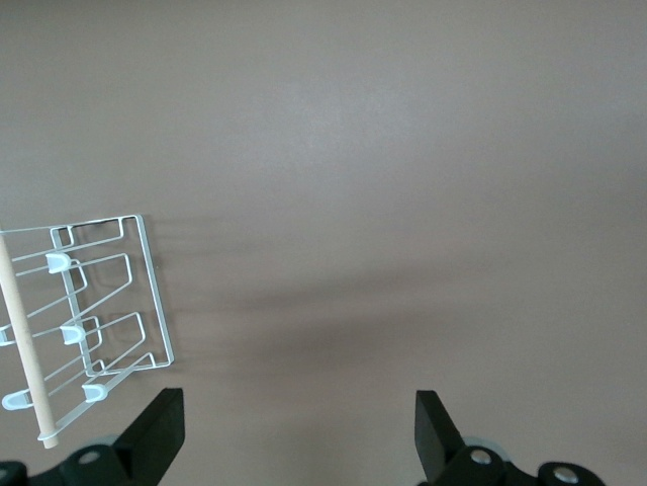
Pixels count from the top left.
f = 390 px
Q1. Report the depth value at the surface at [25, 417]. [inches]
A1. Approx. 24 inches

Q2. Report the depth value at the surface at [298, 407]. [inches]
A2. Approx. 23 inches

Q3. I want to know how far the surface at [359, 419] is from the camera. [inches]
A3. Approx. 23 inches

